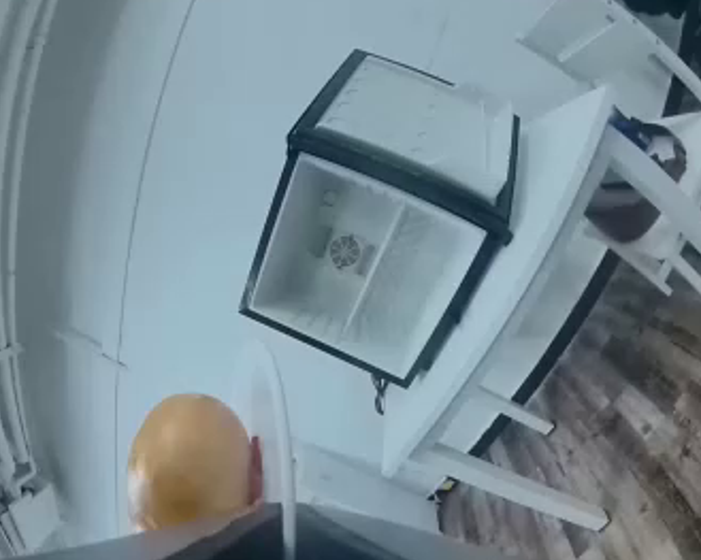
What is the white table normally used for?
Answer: It is used to hold things at a convenient height for working or eating.
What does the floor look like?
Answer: Brown and grey wood-look planks
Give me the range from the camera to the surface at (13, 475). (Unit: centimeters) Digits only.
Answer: 141.1
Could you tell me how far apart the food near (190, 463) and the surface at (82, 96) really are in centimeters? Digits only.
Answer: 202.0
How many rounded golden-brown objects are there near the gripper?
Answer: Just one
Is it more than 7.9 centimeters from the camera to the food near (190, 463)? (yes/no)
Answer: Yes.
